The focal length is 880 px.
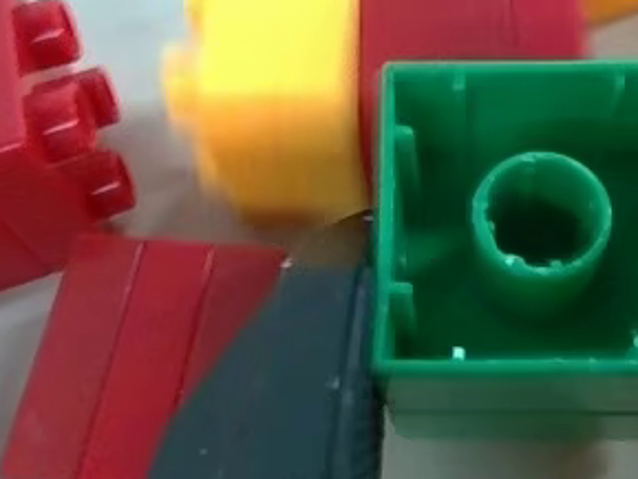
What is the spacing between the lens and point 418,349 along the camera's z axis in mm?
86

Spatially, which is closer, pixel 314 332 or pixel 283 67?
pixel 314 332

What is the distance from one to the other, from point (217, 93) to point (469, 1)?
32 mm

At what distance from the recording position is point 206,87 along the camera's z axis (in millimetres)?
103

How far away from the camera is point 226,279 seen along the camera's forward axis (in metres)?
0.106

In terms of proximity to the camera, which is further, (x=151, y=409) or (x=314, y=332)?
(x=151, y=409)

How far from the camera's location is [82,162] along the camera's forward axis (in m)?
0.113

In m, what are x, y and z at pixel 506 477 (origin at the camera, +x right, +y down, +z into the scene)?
(0.022, 0.028, 0.102)

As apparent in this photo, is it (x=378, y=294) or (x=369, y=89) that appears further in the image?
(x=369, y=89)

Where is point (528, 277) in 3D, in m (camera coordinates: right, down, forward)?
(0.019, 0.003, 0.078)

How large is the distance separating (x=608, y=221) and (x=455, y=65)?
0.069 feet

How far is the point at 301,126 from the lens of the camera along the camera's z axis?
10.2 cm

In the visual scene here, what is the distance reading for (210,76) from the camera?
10.4cm

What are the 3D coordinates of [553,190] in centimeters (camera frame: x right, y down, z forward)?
(2.3, -0.5, 8.3)

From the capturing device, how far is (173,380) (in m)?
0.102

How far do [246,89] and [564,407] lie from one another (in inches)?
2.00

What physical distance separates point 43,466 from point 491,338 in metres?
0.050

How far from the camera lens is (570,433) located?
0.287 feet

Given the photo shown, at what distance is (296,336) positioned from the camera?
0.231ft

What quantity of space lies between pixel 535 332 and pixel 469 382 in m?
0.015
